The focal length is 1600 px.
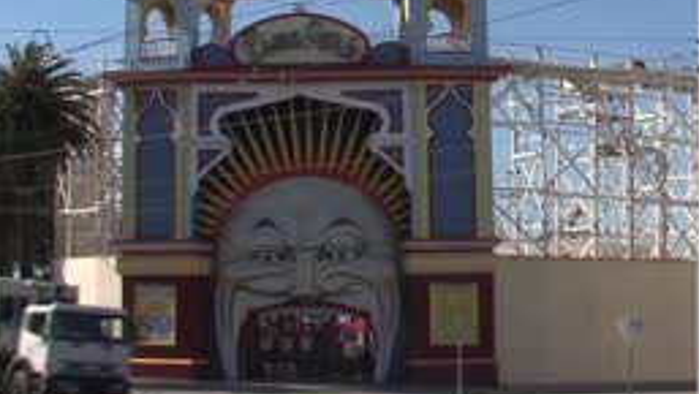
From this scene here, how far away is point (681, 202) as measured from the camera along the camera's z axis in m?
60.9

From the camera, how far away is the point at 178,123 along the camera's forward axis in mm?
51649

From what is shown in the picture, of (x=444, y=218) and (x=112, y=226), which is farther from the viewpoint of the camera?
(x=112, y=226)

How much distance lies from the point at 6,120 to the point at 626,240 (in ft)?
75.4

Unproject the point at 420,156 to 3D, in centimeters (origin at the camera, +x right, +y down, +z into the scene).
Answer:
(221, -127, 4970)

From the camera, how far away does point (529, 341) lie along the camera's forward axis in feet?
166

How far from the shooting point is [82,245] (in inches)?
2494

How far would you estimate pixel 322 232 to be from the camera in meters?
50.8

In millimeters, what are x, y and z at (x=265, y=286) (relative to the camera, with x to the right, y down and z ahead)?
(-2672, 2846, 51210)

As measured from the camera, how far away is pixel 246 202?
51513 millimetres

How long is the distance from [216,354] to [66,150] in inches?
353

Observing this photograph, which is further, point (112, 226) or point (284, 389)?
point (112, 226)

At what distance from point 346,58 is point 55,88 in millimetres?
10679

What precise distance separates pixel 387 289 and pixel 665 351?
34.4ft

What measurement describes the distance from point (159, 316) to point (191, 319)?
1120mm

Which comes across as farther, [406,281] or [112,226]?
[112,226]

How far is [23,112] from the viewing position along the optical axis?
5396 cm

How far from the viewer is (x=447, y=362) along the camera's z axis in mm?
49010

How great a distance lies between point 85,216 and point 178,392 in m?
16.4

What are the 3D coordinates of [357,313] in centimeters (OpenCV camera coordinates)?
(27, 369, 5083)

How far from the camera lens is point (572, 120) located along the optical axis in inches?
2322
